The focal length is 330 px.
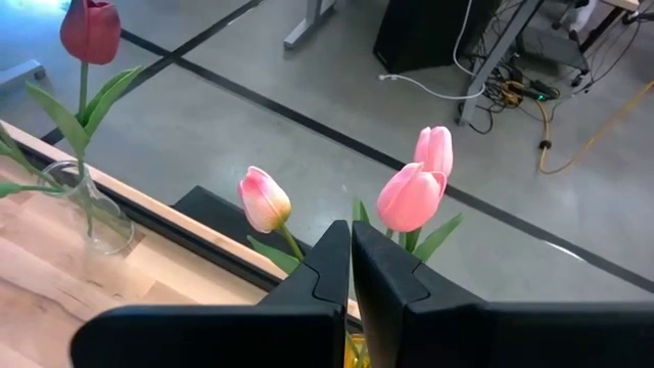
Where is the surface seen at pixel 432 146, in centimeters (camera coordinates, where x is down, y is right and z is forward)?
(-2.7, 8.5, 26.4)

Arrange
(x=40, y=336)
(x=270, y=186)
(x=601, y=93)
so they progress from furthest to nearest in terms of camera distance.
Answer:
(x=601, y=93) > (x=40, y=336) > (x=270, y=186)

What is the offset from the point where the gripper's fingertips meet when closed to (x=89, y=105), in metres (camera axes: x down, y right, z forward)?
(-0.084, -0.217, 0.179)

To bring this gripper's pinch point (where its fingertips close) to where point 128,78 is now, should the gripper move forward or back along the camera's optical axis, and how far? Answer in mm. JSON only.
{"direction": "forward", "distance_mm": 179}

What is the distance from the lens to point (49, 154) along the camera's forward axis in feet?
1.62

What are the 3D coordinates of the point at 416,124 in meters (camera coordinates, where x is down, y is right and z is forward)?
(-0.337, 0.543, 1.984)

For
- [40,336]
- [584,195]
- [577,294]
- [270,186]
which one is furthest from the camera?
[584,195]

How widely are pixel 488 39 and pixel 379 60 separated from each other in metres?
1.02

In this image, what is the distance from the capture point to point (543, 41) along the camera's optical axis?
8.565ft

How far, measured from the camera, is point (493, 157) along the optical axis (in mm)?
1942

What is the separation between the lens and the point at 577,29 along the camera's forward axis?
2915mm

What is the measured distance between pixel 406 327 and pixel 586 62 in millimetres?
3304

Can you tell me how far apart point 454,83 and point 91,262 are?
2.35 meters

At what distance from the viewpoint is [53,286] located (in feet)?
1.34

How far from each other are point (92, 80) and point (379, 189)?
1596 mm

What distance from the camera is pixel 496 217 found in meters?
1.69

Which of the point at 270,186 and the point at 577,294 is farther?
the point at 577,294

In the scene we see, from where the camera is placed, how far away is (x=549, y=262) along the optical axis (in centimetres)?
159.4

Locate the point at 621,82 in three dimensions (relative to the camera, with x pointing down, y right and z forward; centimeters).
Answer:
(-80.9, 244.6, 271.4)

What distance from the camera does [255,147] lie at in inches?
65.62

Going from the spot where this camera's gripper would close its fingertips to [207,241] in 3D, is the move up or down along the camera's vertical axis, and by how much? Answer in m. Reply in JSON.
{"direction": "down", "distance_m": 0.067}

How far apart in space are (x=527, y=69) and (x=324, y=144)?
6.247ft

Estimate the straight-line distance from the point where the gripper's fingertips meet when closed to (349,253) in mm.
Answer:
27

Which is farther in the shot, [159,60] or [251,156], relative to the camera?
[159,60]

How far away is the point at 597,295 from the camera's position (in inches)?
60.33

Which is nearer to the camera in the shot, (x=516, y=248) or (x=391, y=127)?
(x=516, y=248)

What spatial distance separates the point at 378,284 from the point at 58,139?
73.81 inches
